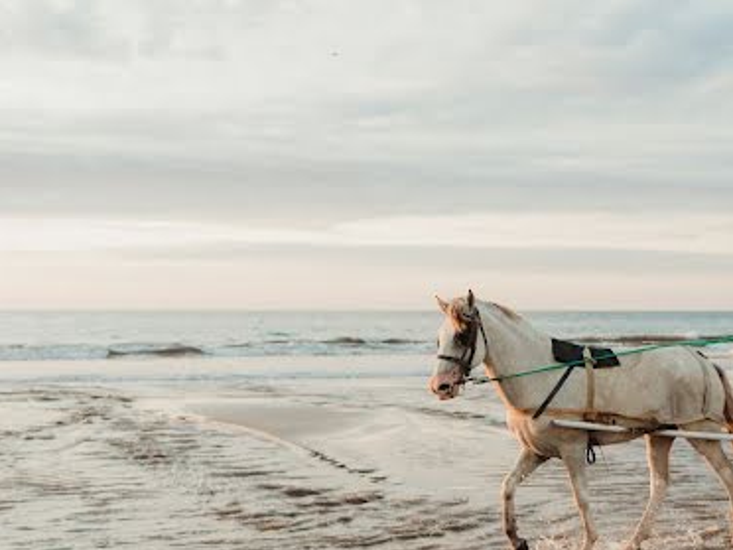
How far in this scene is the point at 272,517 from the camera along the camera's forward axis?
1110cm

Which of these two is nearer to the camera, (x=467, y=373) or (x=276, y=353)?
(x=467, y=373)

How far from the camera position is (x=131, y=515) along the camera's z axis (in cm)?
1136

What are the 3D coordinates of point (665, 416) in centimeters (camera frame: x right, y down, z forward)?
(241, 115, 889)

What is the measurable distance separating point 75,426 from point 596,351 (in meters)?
13.1

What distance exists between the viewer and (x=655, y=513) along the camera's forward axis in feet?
28.9

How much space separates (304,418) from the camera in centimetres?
2092

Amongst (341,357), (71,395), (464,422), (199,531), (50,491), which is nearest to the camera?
(199,531)

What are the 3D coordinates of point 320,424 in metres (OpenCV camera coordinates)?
(-0.76, 2.61, 19.94)

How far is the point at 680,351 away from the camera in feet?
29.9

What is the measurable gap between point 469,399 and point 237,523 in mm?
15025

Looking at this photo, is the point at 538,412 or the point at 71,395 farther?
the point at 71,395

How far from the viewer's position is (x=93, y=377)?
34.1 m

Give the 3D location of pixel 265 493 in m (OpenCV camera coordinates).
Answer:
(-1.07, 2.39, 12.58)

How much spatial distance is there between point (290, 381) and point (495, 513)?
20.8m

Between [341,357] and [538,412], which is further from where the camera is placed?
[341,357]

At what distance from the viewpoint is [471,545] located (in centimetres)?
935

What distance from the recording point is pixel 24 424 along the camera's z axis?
2046 centimetres

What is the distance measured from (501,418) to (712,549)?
11758mm

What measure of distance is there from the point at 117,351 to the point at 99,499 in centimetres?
3551

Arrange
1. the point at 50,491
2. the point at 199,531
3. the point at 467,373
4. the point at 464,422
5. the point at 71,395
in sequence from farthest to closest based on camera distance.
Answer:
the point at 71,395
the point at 464,422
the point at 50,491
the point at 199,531
the point at 467,373

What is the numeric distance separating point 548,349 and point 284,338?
53174mm

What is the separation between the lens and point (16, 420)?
21.1 m
